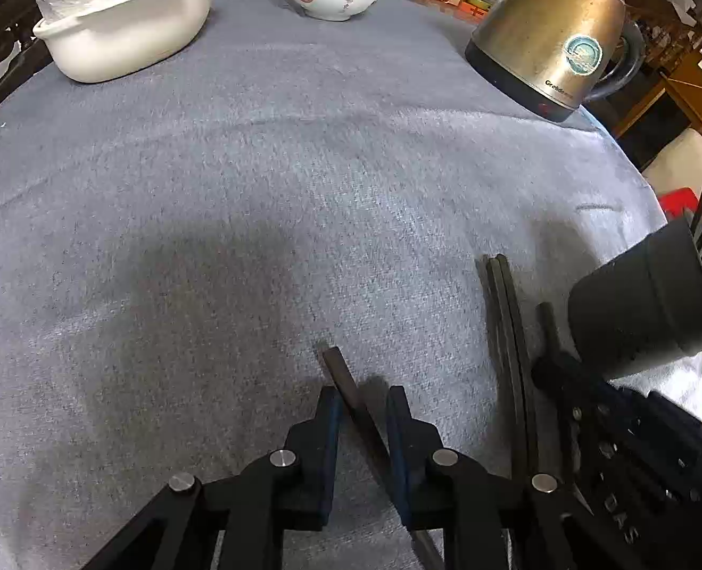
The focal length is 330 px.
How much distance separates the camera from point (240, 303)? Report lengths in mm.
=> 134
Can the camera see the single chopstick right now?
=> yes
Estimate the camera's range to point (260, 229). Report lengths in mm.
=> 151
